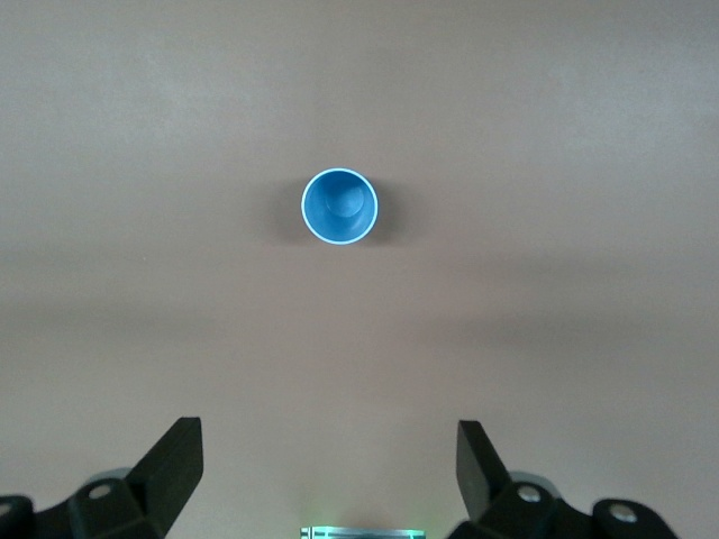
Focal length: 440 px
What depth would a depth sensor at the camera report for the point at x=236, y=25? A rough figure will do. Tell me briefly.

Seen from the camera, the point at x=236, y=25 lies at a depth of 497 millimetres.

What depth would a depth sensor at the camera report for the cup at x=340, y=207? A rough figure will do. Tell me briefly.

Seen from the camera, the cup at x=340, y=207 lies at a depth of 547 millimetres.

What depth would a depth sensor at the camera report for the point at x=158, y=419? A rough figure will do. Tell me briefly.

Seen from the camera, the point at x=158, y=419 lies at a depth of 631 millimetres.

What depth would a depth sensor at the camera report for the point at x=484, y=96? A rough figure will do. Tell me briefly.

Seen from the camera, the point at x=484, y=96 lies at a depth of 513 millimetres.

